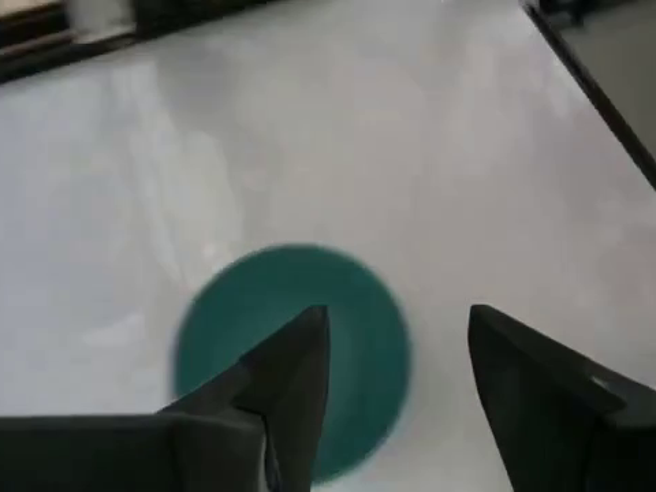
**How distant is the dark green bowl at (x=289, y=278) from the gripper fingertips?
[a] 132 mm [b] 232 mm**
[b]

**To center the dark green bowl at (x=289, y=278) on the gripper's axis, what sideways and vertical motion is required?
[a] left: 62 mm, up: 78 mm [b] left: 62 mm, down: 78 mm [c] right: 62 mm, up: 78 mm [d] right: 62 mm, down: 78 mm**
[b]

